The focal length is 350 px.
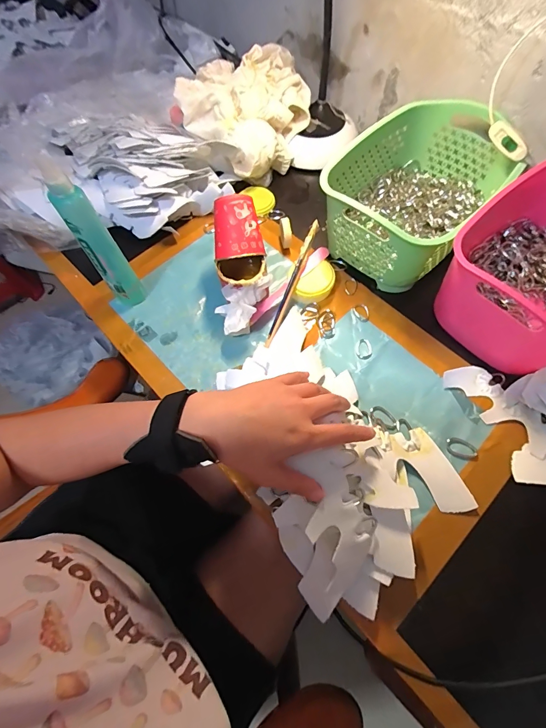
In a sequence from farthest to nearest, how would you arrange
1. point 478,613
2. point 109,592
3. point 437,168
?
point 437,168 > point 478,613 > point 109,592

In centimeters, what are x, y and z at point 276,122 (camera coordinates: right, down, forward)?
(0.6, -41.4, 60.4)

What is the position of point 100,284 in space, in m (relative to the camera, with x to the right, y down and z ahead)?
(-0.258, -0.119, 0.526)

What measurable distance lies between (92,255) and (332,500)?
39.3 cm

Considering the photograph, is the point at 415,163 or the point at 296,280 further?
the point at 415,163

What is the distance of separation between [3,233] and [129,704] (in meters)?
0.599

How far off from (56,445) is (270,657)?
0.374 metres

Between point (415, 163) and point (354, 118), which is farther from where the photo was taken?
point (354, 118)

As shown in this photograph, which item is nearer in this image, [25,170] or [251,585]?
[251,585]

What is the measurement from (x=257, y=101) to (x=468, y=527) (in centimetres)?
67.2

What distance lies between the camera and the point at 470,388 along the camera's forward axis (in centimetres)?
44.8

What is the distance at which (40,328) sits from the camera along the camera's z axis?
3.628 ft

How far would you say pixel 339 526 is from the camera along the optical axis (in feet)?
1.072

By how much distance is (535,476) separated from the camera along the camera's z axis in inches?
15.82

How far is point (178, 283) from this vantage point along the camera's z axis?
540 millimetres

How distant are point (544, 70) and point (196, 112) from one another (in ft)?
1.554

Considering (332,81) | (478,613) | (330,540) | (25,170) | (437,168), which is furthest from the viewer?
(332,81)

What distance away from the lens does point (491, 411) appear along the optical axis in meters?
0.437

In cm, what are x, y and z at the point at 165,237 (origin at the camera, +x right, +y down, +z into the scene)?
(-17.8, -20.9, 57.9)

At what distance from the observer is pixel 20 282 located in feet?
4.055

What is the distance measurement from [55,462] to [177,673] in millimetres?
190

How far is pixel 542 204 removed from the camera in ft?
1.636

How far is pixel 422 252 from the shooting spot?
433 millimetres
